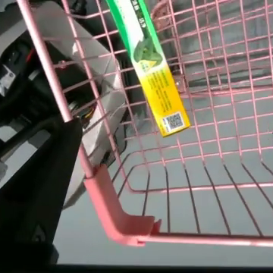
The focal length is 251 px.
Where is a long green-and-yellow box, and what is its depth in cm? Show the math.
Position in the image: (153, 71)
Edge pixels: (134, 69), (165, 57)
Apparent size = √((165 − 134)² + (69 − 57)²) = 33 px
Real size ≈ 3.2 cm
Depth = focal length × real size ÷ apparent size = 251 × 3.2 ÷ 33 = 24.3 cm
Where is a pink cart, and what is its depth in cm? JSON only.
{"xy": [114, 220], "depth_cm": 24.1}
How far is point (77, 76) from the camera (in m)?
0.721
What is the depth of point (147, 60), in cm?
24.6
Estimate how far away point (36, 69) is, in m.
0.773
